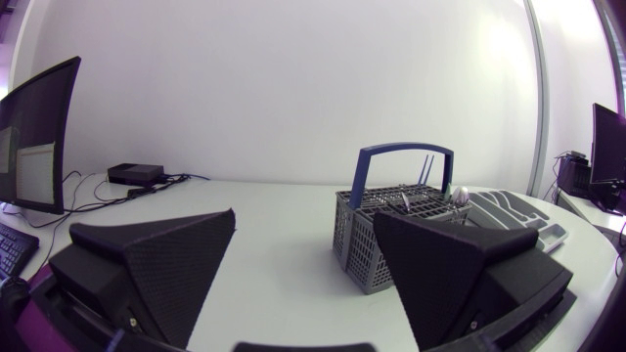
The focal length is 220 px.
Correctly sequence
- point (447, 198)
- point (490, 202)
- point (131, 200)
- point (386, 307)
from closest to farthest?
point (386, 307) → point (447, 198) → point (490, 202) → point (131, 200)

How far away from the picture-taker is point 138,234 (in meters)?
0.05

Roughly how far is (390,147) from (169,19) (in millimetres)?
958

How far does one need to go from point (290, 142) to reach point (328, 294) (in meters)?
0.58

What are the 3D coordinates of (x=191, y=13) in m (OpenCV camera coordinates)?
(-0.452, -0.588, 0.663)

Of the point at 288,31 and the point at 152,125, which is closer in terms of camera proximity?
the point at 288,31

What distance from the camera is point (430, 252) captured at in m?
0.06

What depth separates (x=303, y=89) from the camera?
751 millimetres

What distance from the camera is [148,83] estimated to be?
71.7cm

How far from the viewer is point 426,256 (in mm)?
65

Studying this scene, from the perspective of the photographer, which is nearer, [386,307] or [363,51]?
[386,307]

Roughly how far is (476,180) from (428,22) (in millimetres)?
766

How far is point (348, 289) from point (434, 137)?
0.75 m

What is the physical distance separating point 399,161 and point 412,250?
0.81 meters

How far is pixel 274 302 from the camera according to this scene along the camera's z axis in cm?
26.3

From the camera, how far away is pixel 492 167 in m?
0.83

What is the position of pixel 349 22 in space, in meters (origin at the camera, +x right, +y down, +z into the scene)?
(0.170, -0.509, 0.696)

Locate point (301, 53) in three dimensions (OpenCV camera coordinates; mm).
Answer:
(-7, -376, 721)

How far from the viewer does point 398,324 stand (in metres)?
0.21

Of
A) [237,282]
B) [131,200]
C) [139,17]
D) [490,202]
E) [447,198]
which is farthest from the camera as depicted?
[139,17]

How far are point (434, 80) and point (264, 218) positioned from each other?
812 mm

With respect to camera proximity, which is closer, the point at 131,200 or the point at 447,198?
the point at 447,198

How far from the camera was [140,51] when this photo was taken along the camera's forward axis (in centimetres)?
68.2
